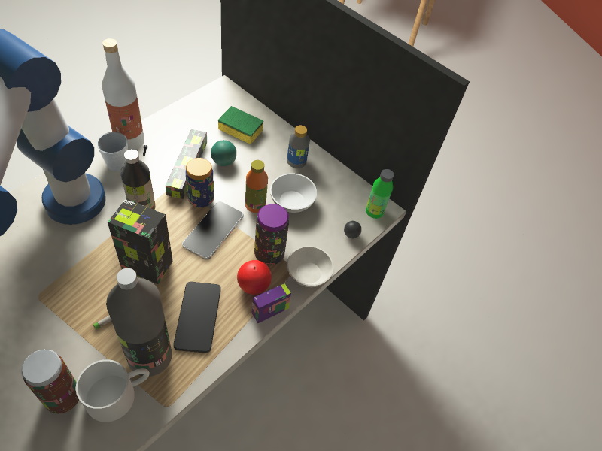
A string stretched from the cup @ (113, 146) to the jar @ (271, 234) would measure 51 centimetres.
Depth-wise, of the cup @ (113, 146) and the jar @ (271, 234), the nearer is the jar.
The z-distance from the camera to the point at (171, 304) is 119 centimetres.
A string stretched from the point at (123, 61) to the bowl @ (293, 192) would measure 156 centimetres.
